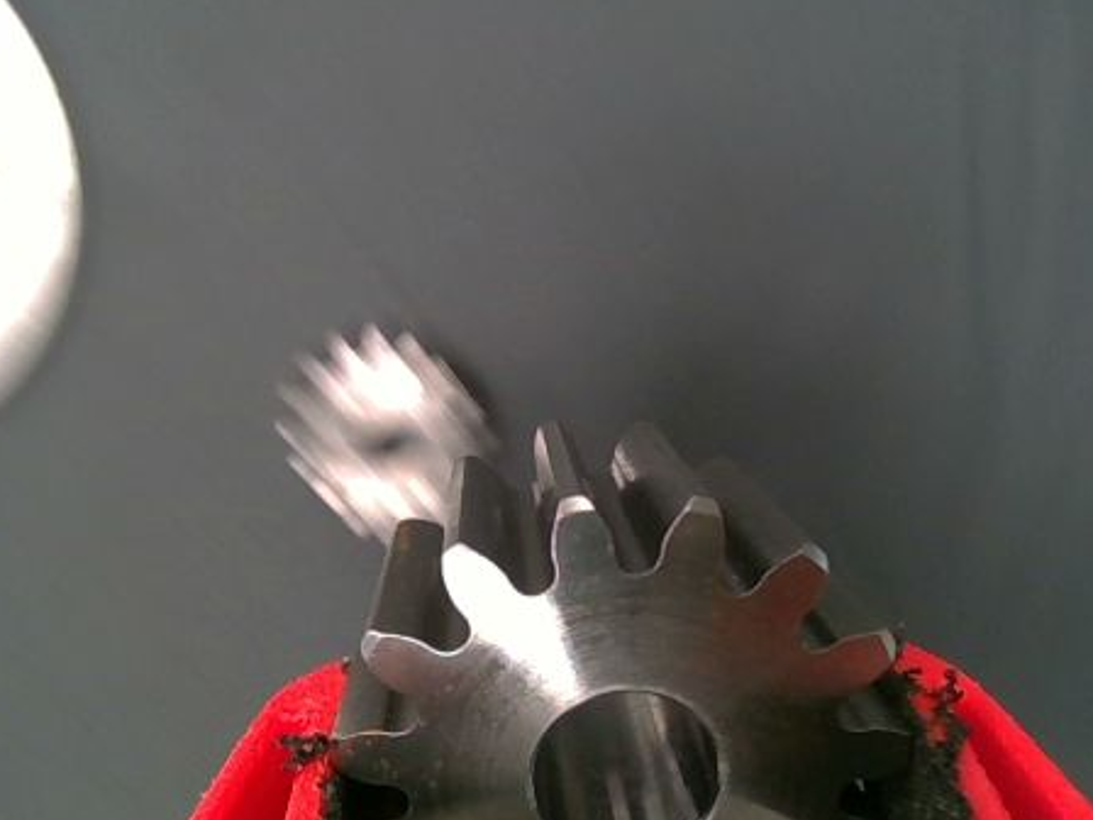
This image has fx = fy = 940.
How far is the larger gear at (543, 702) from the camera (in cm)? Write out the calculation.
True size ≈ 4.3 cm
Edges: (362, 655), (857, 785)
Size in the image = √((857 - 362)² + (785 - 655)²) = 512 px
Depth = focal length × true size / size in the image = 940 × 4.3 / 512 = 7.9 cm
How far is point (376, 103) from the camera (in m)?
0.216
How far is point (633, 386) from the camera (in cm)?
23.6
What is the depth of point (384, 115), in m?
0.217
